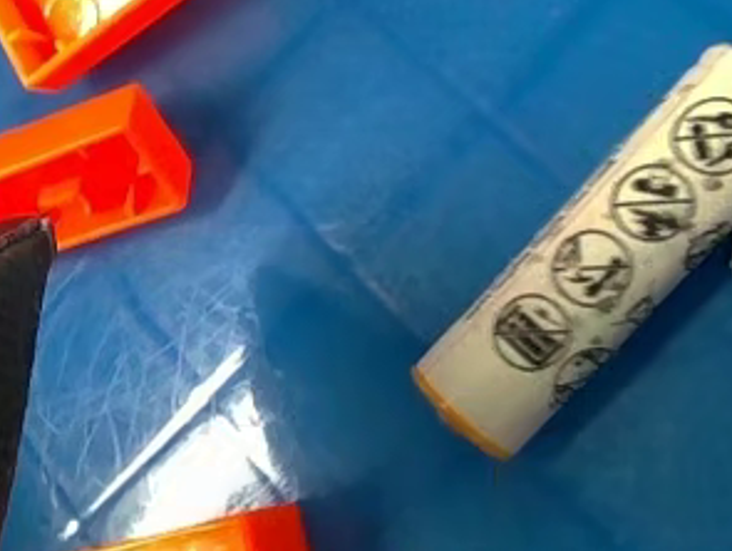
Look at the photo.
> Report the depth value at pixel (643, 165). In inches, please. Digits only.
4.2
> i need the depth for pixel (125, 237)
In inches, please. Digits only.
5.2
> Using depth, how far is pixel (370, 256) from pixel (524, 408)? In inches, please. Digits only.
1.1
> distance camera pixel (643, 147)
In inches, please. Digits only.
4.2
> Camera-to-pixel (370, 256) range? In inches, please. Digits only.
4.8
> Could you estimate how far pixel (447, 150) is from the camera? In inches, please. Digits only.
4.8
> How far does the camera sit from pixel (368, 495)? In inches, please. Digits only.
4.6
